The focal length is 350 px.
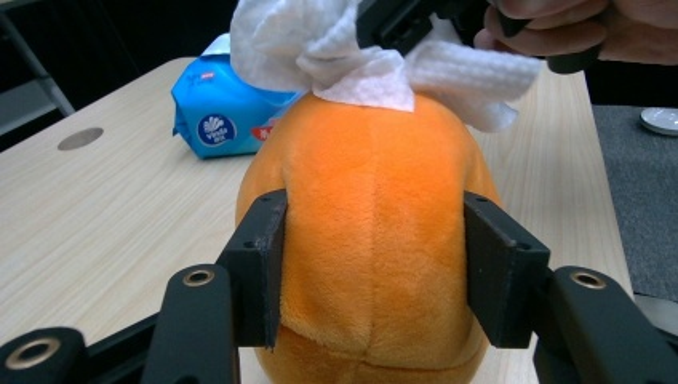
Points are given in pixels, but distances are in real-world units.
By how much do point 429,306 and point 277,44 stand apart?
9.2 cm

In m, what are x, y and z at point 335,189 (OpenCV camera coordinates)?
(-0.001, -0.001, 0.085)

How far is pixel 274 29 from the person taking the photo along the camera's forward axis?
11.1cm

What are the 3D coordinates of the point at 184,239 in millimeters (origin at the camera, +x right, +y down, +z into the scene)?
(-111, 34, 249)

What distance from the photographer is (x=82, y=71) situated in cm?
171.2

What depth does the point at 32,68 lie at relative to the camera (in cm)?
153.8

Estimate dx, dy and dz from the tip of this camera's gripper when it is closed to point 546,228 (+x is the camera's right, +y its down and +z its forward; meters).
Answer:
(0.118, 0.015, 0.099)

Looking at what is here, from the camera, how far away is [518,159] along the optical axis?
0.871 feet

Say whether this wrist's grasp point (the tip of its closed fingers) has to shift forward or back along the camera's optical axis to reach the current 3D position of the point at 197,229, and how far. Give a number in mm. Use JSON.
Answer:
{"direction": "forward", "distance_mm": 142}

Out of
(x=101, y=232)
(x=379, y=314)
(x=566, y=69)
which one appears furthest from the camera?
(x=101, y=232)

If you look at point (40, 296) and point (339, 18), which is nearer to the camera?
point (339, 18)

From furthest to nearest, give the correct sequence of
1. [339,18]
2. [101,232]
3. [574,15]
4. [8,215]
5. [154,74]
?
1. [154,74]
2. [8,215]
3. [101,232]
4. [574,15]
5. [339,18]

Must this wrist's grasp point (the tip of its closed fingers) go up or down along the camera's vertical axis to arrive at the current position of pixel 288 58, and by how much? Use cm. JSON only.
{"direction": "up", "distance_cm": 5.4}

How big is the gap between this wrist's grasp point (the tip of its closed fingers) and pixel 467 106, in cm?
5.8

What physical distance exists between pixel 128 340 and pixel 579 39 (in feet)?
0.667

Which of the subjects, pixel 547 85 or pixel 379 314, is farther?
pixel 547 85

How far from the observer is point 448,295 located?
82mm

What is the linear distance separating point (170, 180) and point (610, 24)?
0.323 metres

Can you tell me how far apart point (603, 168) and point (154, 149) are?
1.301ft

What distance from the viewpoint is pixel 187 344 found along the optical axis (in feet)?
0.167

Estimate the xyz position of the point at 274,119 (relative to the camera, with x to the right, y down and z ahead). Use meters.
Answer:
(-0.054, -0.061, 0.291)

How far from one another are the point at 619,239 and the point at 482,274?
17.6 centimetres

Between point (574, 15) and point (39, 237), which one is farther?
point (39, 237)

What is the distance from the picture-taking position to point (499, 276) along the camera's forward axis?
0.242 ft

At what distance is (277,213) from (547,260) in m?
0.059

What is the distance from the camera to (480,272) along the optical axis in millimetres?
82

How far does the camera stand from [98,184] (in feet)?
1.054
